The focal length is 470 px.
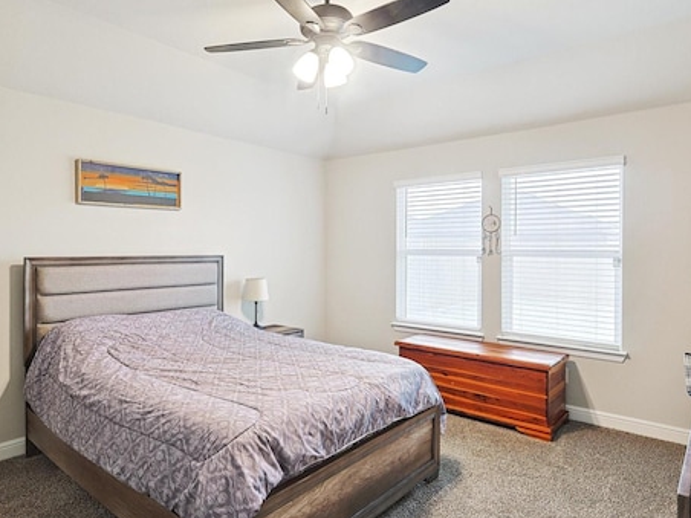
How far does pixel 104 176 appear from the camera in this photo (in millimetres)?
3291

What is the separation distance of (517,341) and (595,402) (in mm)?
690

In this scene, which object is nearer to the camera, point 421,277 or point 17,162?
point 17,162

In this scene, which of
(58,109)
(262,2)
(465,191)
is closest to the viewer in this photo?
(262,2)

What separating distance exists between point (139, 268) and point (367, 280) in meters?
2.41

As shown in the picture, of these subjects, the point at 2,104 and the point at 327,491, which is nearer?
the point at 327,491

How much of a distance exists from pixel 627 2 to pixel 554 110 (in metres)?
1.10

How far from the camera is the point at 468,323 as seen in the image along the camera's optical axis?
444cm

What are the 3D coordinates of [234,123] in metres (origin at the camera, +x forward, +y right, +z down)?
(4.02, -0.98, -1.19)

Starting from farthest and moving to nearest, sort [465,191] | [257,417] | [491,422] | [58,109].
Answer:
[465,191] → [491,422] → [58,109] → [257,417]

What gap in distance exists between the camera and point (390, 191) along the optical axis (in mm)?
4860

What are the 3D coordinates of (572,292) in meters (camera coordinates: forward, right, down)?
(3.91, 1.77, 0.26)

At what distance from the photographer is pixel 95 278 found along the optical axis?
3162mm

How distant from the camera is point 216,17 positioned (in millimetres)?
2674

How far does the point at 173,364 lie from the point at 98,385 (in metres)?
0.40

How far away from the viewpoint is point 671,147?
346 cm

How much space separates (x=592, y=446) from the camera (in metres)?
3.34

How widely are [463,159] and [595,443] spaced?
96.4 inches

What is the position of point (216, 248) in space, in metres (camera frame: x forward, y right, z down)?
(4.13, -1.17, -0.10)

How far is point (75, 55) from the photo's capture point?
9.18 feet

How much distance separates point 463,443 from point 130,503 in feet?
7.29

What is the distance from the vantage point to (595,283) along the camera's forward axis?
380cm

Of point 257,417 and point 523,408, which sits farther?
point 523,408
